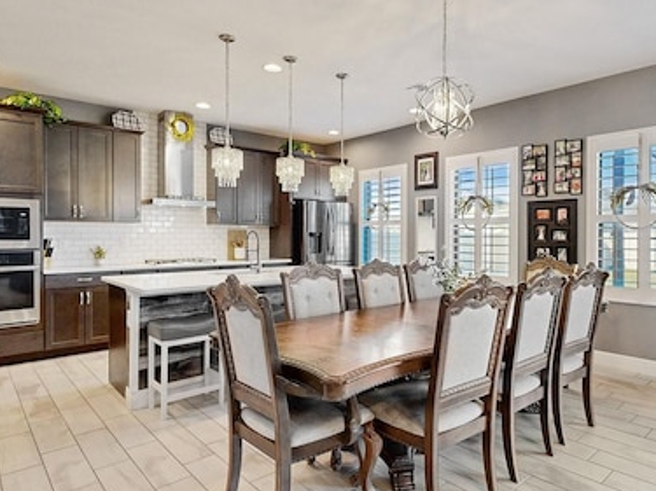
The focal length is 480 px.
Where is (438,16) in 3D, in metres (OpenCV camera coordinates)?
(0.75, -1.54, 3.13)

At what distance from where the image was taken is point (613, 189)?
4146mm

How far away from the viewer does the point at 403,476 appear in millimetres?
2342

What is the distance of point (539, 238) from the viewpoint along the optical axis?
4679mm

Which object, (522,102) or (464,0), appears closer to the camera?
(464,0)

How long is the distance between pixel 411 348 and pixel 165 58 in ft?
10.8

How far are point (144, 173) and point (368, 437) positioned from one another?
15.6 feet

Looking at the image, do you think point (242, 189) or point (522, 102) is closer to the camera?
point (522, 102)

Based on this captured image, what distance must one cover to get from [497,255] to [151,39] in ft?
12.6

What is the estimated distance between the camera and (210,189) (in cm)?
634

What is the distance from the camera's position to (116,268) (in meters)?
5.14

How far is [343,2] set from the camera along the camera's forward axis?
9.82ft

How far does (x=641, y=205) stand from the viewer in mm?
3940

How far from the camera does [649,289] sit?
12.8 ft

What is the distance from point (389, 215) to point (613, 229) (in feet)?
9.59

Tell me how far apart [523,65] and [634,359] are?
2767mm

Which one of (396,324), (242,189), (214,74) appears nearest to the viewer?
(396,324)

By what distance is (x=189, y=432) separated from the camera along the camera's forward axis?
3156 millimetres

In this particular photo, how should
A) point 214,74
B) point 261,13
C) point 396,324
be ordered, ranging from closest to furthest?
point 396,324
point 261,13
point 214,74

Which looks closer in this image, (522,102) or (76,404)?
(76,404)

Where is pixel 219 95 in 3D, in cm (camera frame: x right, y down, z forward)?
(-111, -158, 512)

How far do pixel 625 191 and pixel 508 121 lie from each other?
149cm

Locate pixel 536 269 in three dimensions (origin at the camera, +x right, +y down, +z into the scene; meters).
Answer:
(1.87, 0.22, 4.13)
